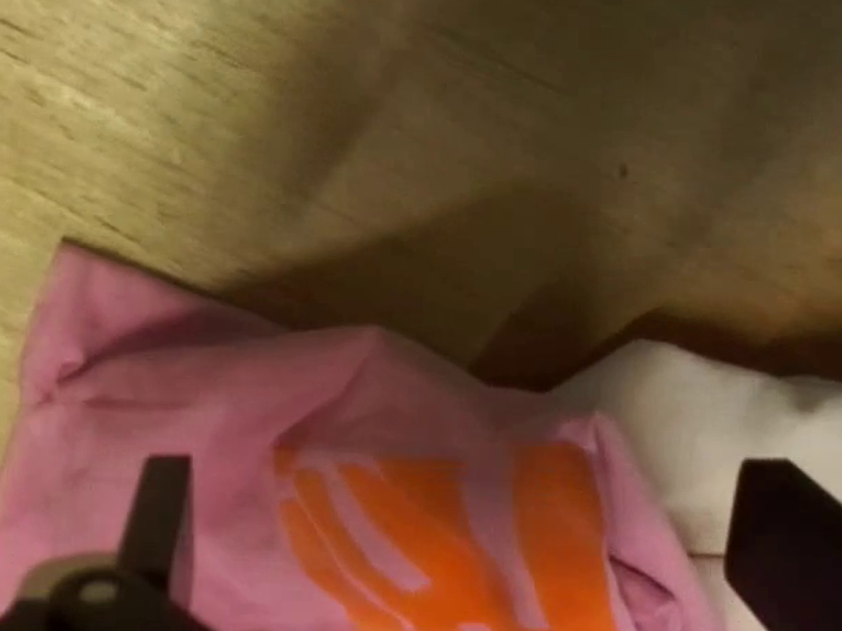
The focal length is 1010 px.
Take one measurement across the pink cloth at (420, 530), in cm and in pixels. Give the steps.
Real size ≈ 16.5 cm
Endpoints: (14, 429), (707, 603)
Apparent size = √((707 - 14)² + (603 - 429)²) = 715 px
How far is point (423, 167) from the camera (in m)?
0.239
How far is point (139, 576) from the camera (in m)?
0.120
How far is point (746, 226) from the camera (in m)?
0.242
